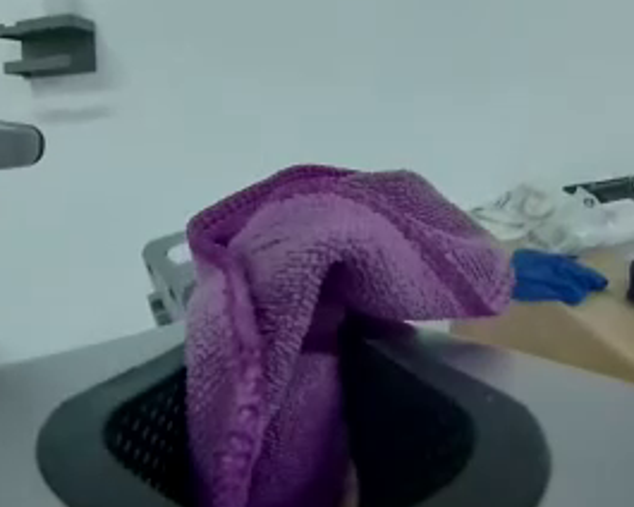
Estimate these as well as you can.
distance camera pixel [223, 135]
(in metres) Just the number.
0.561
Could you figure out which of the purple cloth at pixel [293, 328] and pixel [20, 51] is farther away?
pixel [20, 51]
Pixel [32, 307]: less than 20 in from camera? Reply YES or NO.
NO
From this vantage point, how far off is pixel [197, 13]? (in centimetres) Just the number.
46.8
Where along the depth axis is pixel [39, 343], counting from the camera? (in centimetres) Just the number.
69.2
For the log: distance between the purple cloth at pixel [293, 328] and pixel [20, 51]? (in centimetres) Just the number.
70.5
